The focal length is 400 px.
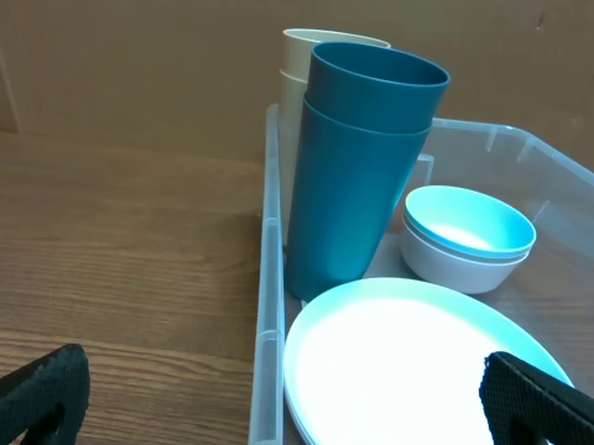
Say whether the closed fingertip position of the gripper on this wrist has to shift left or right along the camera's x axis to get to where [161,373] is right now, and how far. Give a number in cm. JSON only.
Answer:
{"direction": "left", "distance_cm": 9.2}

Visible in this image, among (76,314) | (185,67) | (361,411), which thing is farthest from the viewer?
(185,67)

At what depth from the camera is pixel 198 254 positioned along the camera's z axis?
1.315ft

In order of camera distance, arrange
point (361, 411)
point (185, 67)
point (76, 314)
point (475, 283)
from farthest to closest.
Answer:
1. point (185, 67)
2. point (475, 283)
3. point (76, 314)
4. point (361, 411)

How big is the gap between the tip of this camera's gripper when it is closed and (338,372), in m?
0.198

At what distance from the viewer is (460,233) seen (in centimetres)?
42.9

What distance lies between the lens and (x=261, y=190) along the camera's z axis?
1.751 feet

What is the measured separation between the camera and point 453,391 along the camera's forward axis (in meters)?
0.285

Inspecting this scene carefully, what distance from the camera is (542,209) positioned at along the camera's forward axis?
39.8 centimetres

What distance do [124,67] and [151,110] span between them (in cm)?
6.6

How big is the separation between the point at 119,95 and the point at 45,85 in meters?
0.108

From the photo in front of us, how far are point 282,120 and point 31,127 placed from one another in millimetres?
473

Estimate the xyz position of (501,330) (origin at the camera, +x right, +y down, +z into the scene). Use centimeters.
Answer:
(15.5, 8.2, 30.6)

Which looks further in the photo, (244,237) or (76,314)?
(244,237)

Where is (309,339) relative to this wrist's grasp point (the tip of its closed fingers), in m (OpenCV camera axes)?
(0.012, 0.049, 0.190)

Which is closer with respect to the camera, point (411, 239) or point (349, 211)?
point (349, 211)

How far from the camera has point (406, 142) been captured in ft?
0.817

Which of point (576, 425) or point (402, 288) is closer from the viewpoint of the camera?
point (576, 425)

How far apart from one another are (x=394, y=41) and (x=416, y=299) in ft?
1.168

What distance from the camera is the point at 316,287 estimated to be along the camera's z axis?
0.335 meters

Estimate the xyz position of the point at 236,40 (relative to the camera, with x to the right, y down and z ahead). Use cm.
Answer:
(-8.0, -24.1, 52.9)

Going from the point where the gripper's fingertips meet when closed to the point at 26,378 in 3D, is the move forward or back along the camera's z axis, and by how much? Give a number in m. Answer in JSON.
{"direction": "back", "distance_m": 0.022}

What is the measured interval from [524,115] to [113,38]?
1.892 ft

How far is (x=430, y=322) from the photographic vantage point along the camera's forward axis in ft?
1.076

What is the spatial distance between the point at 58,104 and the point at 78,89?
43mm

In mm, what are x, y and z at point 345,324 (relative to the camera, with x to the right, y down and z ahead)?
(37, 79, 311)

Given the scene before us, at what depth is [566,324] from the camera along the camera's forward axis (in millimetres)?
374
